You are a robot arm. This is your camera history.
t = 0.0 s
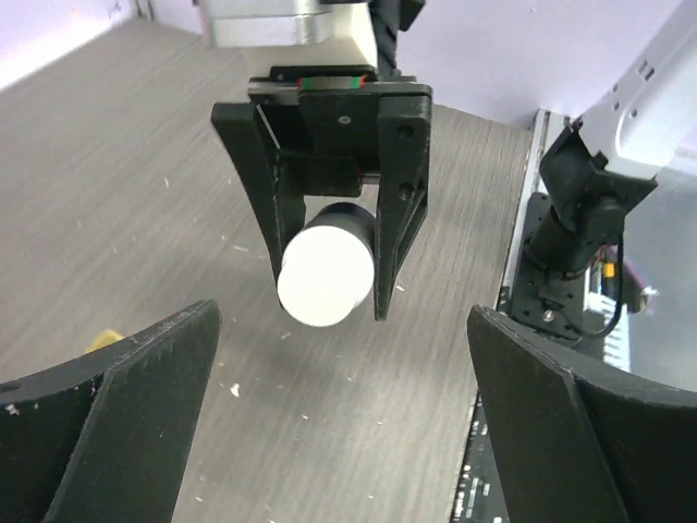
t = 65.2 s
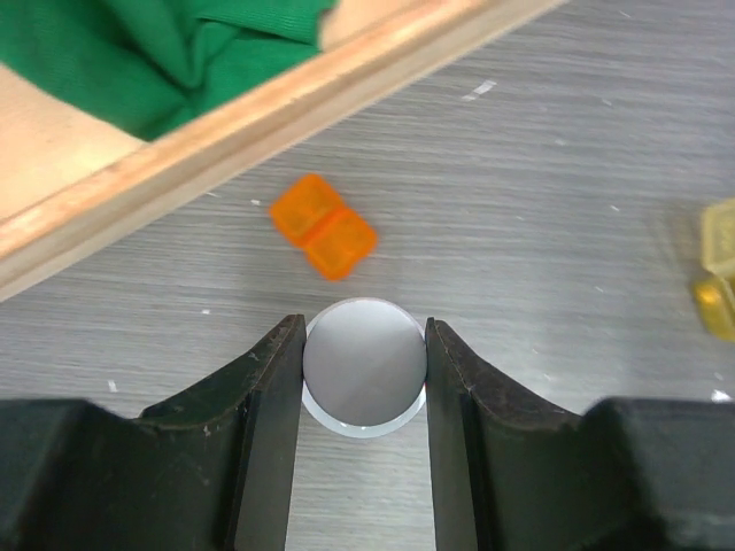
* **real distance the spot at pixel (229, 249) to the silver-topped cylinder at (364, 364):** 16.5 centimeters
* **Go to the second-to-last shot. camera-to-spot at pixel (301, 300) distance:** 20.9 centimeters
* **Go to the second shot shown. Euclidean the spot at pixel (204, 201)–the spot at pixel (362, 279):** 10.8 centimeters
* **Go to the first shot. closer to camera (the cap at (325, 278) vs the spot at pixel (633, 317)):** the cap at (325, 278)
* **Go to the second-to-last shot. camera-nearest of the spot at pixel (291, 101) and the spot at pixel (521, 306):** the spot at pixel (291, 101)
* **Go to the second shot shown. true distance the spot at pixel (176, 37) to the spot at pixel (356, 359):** 18.5 centimeters
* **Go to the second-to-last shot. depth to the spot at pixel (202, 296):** 40.7 centimeters
